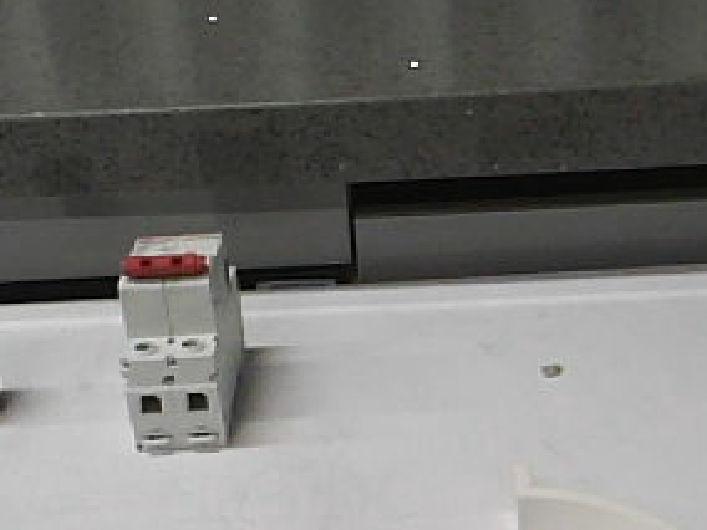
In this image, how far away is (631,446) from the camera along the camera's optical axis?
45.4 cm

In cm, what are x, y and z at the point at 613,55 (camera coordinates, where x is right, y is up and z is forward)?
(12.2, 9.8, 57.8)

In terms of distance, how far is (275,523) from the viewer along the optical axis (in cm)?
42.8

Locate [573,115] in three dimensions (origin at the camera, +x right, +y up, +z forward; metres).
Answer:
(0.097, 0.066, 0.543)

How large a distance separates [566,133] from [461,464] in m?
0.17

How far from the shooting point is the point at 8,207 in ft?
1.87

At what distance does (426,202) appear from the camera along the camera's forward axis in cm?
58.0

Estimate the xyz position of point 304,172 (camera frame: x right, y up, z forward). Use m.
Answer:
(-0.022, 0.042, 0.557)

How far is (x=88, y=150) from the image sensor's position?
54.9 cm

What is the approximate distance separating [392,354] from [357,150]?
94mm

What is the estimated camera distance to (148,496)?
1.470ft

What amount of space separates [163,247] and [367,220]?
0.413ft

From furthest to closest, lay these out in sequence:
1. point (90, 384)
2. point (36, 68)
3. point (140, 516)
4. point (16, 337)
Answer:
point (36, 68)
point (16, 337)
point (90, 384)
point (140, 516)

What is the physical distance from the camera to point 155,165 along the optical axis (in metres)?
0.55

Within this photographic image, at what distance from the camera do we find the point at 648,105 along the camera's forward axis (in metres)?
0.54

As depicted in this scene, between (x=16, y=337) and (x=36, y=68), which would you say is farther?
(x=36, y=68)

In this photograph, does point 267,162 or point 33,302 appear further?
point 33,302

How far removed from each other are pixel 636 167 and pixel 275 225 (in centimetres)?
17.2

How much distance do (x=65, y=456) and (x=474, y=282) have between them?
0.21 meters

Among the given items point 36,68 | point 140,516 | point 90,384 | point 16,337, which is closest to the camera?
point 140,516

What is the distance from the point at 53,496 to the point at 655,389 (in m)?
0.24

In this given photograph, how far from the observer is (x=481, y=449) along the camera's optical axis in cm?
46.0
